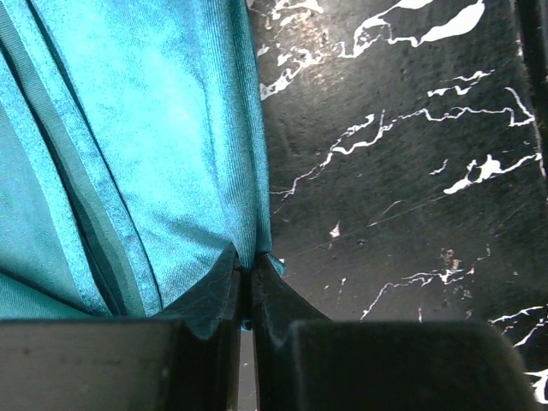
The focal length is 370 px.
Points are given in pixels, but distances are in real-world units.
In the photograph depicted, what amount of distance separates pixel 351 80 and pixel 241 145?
0.061m

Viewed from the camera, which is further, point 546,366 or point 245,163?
point 546,366

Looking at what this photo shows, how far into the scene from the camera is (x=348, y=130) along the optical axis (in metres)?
0.159

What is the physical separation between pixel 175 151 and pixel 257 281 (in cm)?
6.8

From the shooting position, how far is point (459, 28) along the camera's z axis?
0.152 metres

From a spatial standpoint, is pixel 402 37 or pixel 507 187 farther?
pixel 507 187

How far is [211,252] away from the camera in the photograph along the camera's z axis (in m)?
0.155

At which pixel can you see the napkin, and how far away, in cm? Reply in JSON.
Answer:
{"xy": [110, 146], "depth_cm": 14.4}

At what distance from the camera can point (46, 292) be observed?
5.86 inches

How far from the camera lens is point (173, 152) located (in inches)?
5.70

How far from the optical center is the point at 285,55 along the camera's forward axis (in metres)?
0.147

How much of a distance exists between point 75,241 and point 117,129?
0.049m

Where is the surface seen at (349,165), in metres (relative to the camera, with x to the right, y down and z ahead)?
(0.033, -0.017, 0.163)

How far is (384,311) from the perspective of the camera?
0.609 ft

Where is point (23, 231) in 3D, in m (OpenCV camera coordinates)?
(-0.102, 0.011, 0.144)

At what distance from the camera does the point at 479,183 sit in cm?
17.2

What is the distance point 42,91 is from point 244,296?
0.110 m

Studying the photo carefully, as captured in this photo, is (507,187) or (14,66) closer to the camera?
(14,66)
